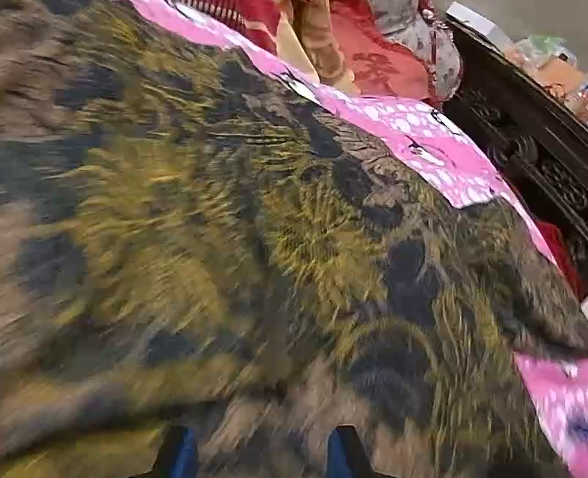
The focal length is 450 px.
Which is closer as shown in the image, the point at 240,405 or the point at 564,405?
the point at 240,405

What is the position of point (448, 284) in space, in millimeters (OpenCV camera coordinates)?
(105, 28, 293)

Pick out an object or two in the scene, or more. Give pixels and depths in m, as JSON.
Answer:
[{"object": "garment", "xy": [89, 242], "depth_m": 0.155}]

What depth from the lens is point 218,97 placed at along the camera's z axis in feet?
0.79

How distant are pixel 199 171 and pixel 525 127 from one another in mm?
1227

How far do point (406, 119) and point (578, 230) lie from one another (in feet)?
2.48

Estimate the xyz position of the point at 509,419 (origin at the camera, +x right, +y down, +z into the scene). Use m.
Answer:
(0.141, 0.110, 0.250)

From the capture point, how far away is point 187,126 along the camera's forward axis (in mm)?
215

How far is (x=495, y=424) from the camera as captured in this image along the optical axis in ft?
0.79

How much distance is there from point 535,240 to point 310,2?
0.57 metres

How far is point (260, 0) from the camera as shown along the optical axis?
0.67 metres

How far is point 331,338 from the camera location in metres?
0.20

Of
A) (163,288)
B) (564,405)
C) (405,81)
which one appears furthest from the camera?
(405,81)

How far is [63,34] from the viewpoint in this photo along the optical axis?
7.46 inches

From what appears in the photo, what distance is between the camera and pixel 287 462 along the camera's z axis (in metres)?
0.15

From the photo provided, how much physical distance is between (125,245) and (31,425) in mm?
79

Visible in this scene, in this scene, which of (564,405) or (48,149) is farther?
(564,405)

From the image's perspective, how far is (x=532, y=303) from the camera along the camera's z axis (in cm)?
34.9
